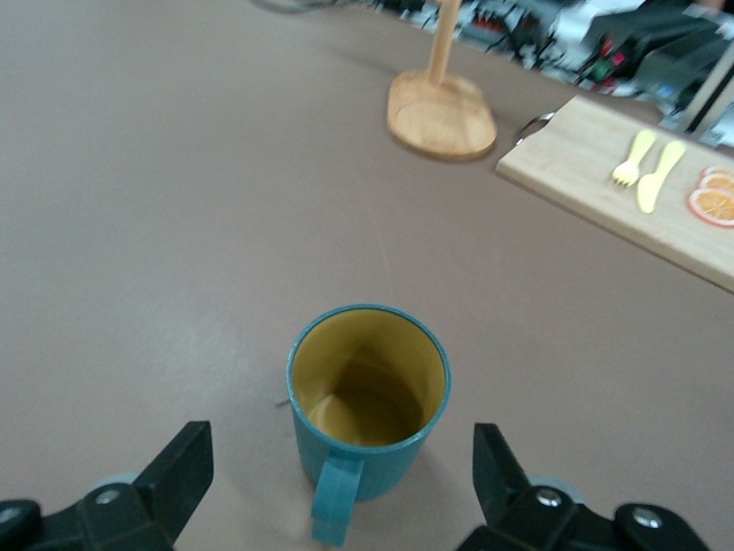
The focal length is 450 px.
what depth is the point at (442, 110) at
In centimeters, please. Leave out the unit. 58
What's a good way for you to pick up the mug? Grip it gently by the handle or rim, keeping it upright.
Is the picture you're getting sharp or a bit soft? It's a bit soft and slightly grainy, though the main objects are still easy to make out.
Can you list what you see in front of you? A mug, a wooden stand, a board, a toy-like fork and knife, orange slices, and some clutter behind.
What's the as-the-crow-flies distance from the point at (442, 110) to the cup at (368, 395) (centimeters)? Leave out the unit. 42
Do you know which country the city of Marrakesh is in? Morocco
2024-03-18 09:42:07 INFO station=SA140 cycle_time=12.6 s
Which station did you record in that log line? The station recorded in the log line is SA140.
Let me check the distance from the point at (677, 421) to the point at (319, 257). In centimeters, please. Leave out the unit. 31
